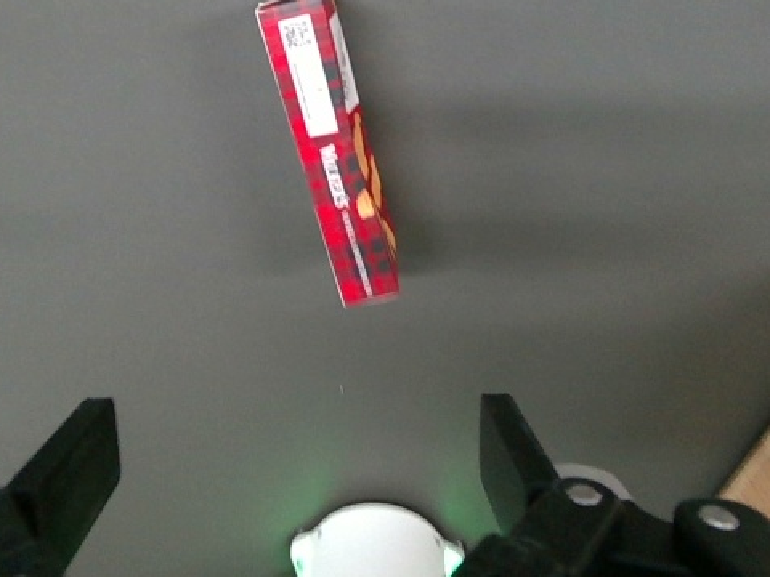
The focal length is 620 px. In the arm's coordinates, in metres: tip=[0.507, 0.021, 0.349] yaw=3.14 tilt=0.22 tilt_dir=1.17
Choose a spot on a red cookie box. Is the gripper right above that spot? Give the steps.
Red cookie box: at (331, 145)
Spot straight below the gripper: (353, 138)
Error right in the picture ≈ -0.014 m
Error up in the picture ≈ -0.004 m
Picture right, in the arm's axes = (cos(yaw), sin(yaw)) = (cos(3.14), sin(3.14)) = (-1.000, 0.002)
Picture up, in the arm's axes = (-sin(yaw), cos(yaw)) = (-0.002, -1.000)
Move = error right × picture right + error up × picture up = -0.014 × (-1.000, 0.002) + (-0.004) × (-0.002, -1.000) = (0.014, 0.004) m
Goal = tip + move = (0.507, 0.021) + (0.014, 0.004) = (0.521, 0.025) m
Distance to move = √(0.014² + 0.004²) = 0.015 m
Lined up (within 0.02 m)? 0.015 < 0.02, so yes
